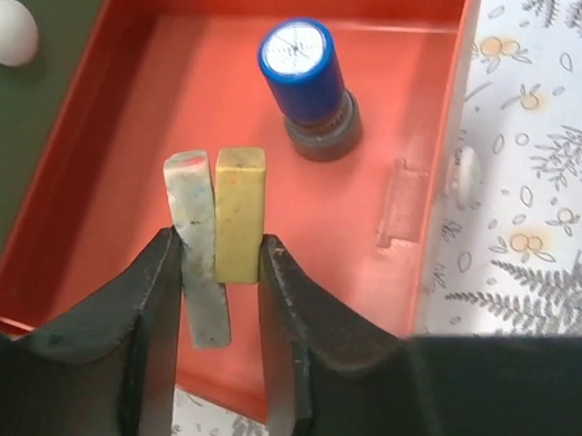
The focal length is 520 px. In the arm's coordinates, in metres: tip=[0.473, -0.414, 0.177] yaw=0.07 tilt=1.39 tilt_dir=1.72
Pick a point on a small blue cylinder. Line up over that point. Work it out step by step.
Small blue cylinder: at (304, 76)
Where the gripper would land: (220, 243)
Offset right in the picture ~ 0.026 m
Offset up in the picture ~ 0.059 m
Picture right, in the arm's axes = (cos(yaw), sin(yaw)) = (cos(0.07), sin(0.07)) = (0.998, 0.070)
Picture up, in the arm's axes = (-sin(yaw), cos(yaw)) = (-0.070, 0.998)
Move = offset right * picture right + offset up * picture up = 0.026 * (0.998, 0.070) + 0.059 * (-0.070, 0.998) = (0.022, 0.061) m
Target = tip + move = (0.473, -0.414) + (0.022, 0.061) = (0.495, -0.353) m
Length of the move = sqrt(0.022**2 + 0.061**2) = 0.065 m
Lined up to begin with (within 0.02 m)? 0.065 >= 0.02, so no
